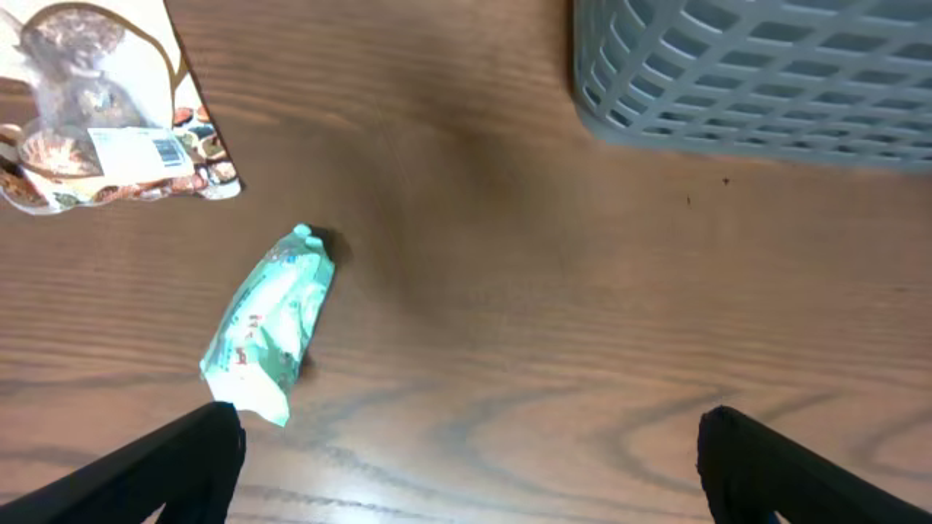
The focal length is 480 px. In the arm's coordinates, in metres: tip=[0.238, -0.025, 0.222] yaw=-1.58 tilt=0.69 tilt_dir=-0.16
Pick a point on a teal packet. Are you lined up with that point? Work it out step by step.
Teal packet: pixel (270, 328)
Where the gripper would land, going straight down: (424, 388)
Offset right in the picture ≈ -0.091 m
Offset up in the picture ≈ 0.035 m
Picture right, in the arm's axes = (cos(yaw), sin(yaw)) = (cos(-1.58), sin(-1.58)) = (-0.009, -1.000)
Picture up, in the arm's axes = (-sin(yaw), cos(yaw)) = (1.000, -0.009)
Move = offset right × picture right + offset up × picture up = -0.091 × (-0.009, -1.000) + 0.035 × (1.000, -0.009) = (0.036, 0.091) m
Goal = tip + move = (0.238, -0.025) + (0.036, 0.091) = (0.274, 0.066) m
Distance to move = √(0.036² + 0.091²) = 0.098 m
Lined up (within 0.02 m)? 0.098 ≥ 0.02, so no
